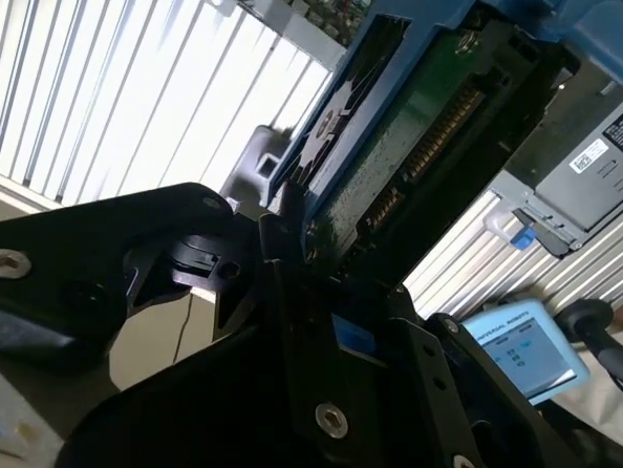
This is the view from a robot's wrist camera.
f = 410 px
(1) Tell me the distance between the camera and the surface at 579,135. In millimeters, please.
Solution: 312 mm
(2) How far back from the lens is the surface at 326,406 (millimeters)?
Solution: 65 mm
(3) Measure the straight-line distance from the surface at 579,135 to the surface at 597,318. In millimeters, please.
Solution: 400 mm
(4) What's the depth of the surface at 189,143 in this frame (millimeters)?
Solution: 481 mm
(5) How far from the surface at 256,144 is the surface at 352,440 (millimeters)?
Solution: 442 mm
